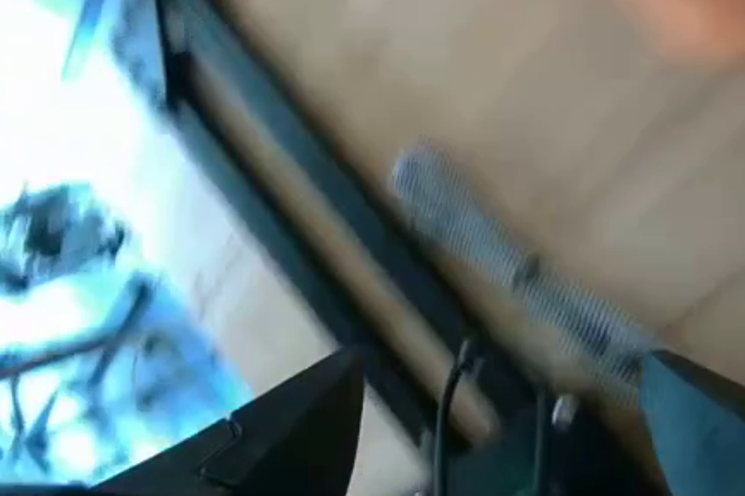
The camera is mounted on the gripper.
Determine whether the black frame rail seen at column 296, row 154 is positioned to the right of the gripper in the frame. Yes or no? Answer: No
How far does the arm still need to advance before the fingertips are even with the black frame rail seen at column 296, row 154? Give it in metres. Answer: 0.212
